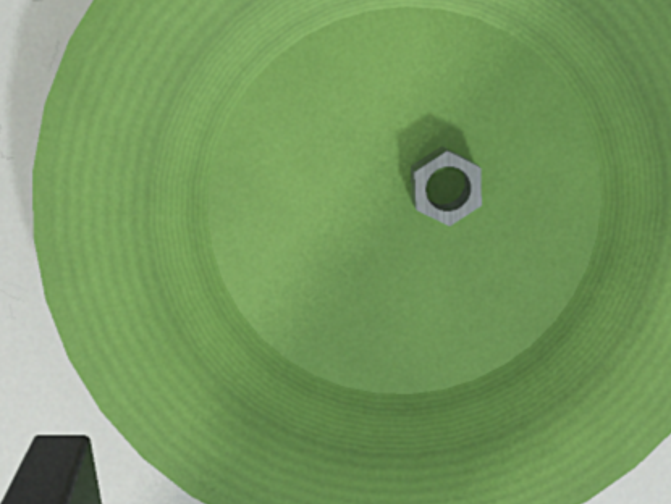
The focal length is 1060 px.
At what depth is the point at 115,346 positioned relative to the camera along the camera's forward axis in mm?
206

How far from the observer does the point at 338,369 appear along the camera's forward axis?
8.63 inches

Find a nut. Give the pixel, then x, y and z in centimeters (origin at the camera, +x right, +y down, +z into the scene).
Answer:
(456, 205), at (2.4, -0.9, 20.7)

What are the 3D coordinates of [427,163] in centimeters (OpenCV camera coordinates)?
(1.8, -1.7, 20.2)

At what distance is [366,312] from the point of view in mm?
216

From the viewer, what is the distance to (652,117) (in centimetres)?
20.4

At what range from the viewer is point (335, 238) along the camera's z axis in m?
0.212

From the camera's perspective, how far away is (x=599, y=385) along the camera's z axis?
217 millimetres

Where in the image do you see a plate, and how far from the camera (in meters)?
(304, 231), 0.211 meters

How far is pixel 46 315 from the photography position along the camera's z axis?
0.217 meters

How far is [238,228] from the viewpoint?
0.210 m
